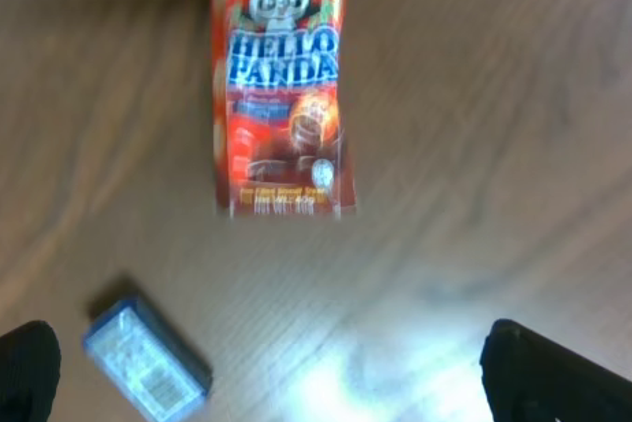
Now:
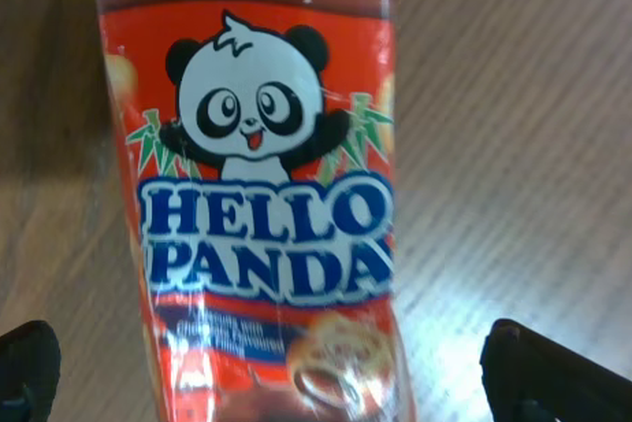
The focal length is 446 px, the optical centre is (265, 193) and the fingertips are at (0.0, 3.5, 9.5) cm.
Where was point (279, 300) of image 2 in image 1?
[288, 84]
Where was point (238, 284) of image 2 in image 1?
[269, 80]
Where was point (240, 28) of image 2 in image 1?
out of view
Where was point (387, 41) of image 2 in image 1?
out of view
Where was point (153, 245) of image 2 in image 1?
[233, 60]
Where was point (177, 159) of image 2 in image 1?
[247, 20]
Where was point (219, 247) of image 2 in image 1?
[262, 62]
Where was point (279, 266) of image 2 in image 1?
[288, 68]
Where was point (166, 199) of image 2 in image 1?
[241, 37]
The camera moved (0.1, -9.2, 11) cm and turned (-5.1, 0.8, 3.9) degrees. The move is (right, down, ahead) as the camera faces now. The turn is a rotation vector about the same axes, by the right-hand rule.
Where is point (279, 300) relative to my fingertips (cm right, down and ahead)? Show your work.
Match in image 1: (288, 84)
Lens distortion: small
With the camera's turn undone = (288, 84) rotated by (5.1, -0.8, -3.9) degrees = (273, 40)
Disparity in y = 40 - 300 = -260 px
Pixels from centre = 40 - 193 = -153 px
Depth = (focal length * move down - pixels from centre * move ahead) / disparity = (446 * (-9.2) - (-153) * 11) / (-260) = (-4103.2 - (-1683)) / (-260) = -2420.2 / (-260) = 9.3 cm
Right of the camera = (x - centre x) * depth / focal length = (279 - 265) * 9.3 / 446 = 0.3 cm
Down from the camera = (y - centre y) * depth / focal length = (300 - 193) * 9.3 / 446 = 2.2 cm
Offset = (right, down, depth) - fingertips = (0.3, 2.2, 9.3) - (0.0, 3.5, 9.5) = (0.3, -1.3, -0.2) cm
Would closing now pinch that exact spot? maybe
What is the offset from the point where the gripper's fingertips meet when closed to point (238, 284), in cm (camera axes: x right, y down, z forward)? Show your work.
Match in image 1: (269, 80)
Lens distortion: small
With the camera's turn undone = (269, 80) rotated by (5.1, -0.8, -3.9) degrees = (254, 37)
Disparity in y = 37 - 284 = -247 px
Pixels from centre = 37 - 193 = -156 px
Depth = (focal length * move down - pixels from centre * move ahead) / disparity = (446 * (-9.2) - (-156) * 11) / (-247) = (-4103.2 - (-1716)) / (-247) = -2387.2 / (-247) = 9.7 cm
Right of the camera = (x - centre x) * depth / focal length = (238 - 265) * 9.7 / 446 = -0.6 cm
Down from the camera = (y - centre y) * depth / focal length = (284 - 193) * 9.7 / 446 = 2.0 cm
Offset = (right, down, depth) - fingertips = (-0.6, 2.0, 9.7) - (0.0, 3.5, 9.5) = (-0.6, -1.5, 0.2) cm
Would closing now pinch that exact spot? maybe
